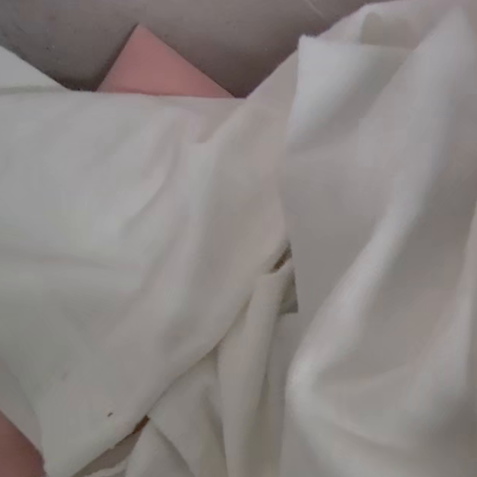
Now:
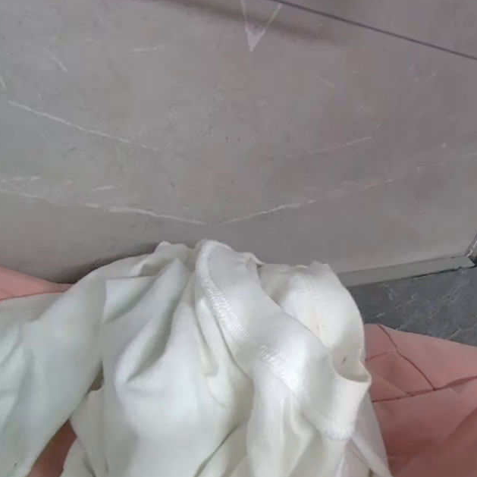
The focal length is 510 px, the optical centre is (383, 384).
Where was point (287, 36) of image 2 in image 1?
out of view
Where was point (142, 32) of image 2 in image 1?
out of view
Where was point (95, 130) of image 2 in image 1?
out of view
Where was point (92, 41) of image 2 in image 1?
out of view
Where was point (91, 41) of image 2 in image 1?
out of view
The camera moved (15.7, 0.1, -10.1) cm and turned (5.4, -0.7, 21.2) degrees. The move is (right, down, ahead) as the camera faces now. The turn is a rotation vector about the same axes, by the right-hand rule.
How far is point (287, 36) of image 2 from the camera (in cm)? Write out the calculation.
Match in image 1: out of view, so can't triangulate
Depth: about 37.3 cm
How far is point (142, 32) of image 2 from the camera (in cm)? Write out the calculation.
Match in image 1: out of view, so can't triangulate
Depth: about 31.7 cm
